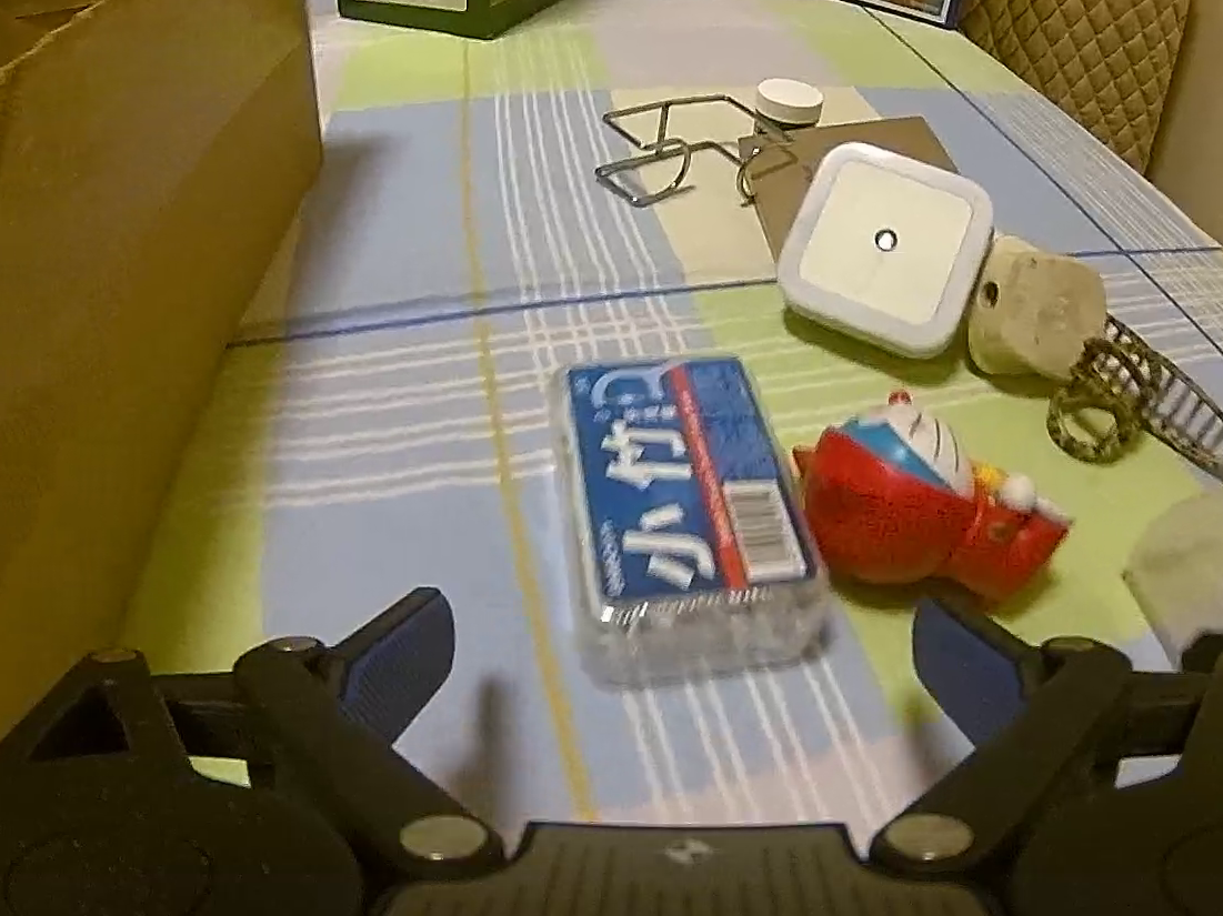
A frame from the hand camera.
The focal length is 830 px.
Prompt: width of the red toy less than 1.7 centimeters?
(a) Yes
(b) No
Response: b

Prompt: With respect to the camera, is the red toy moved farther or closer when it's brought to the small white cap at (785, 100)?
(a) closer
(b) farther
Response: b

Prompt: If the red toy were slid to the small white cap at (785, 100), which way would it move in the image, down or up?
(a) up
(b) down
Response: a

Prompt: Horizontal centring check: should the red toy move left or right, with the camera held still?
(a) right
(b) left
Response: b

